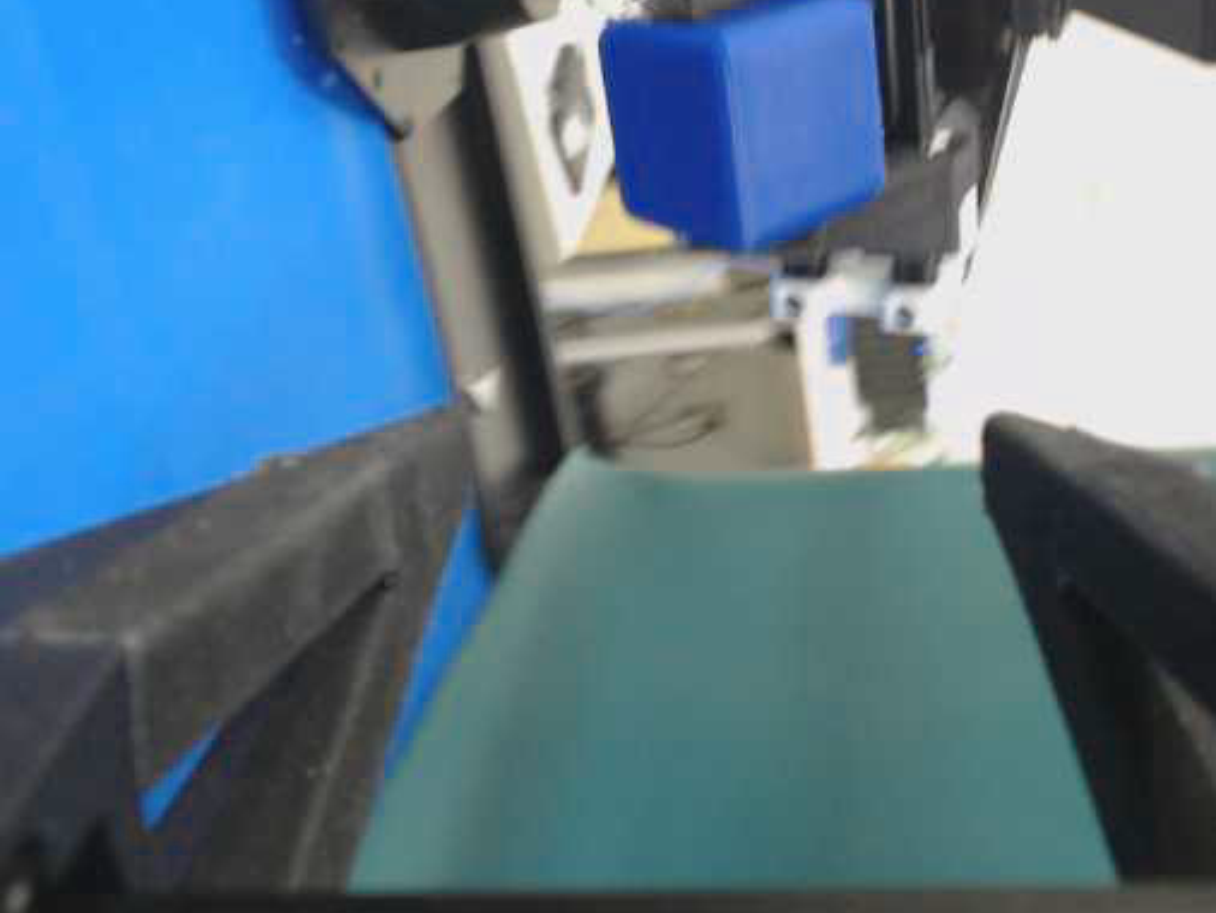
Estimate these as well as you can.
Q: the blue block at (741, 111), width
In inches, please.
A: 2
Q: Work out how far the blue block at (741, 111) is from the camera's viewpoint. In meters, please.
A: 0.27
